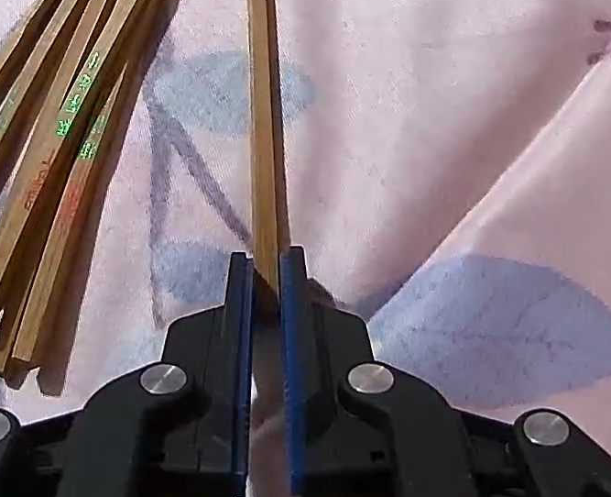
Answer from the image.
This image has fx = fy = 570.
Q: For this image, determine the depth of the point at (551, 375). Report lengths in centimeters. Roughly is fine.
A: about 12 cm
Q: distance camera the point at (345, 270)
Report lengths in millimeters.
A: about 131 mm
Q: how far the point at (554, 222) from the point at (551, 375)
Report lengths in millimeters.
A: about 37 mm
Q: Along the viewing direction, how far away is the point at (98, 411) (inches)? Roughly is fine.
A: about 3 in
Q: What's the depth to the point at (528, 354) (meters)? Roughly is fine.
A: about 0.12 m
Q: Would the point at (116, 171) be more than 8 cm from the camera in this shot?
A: yes
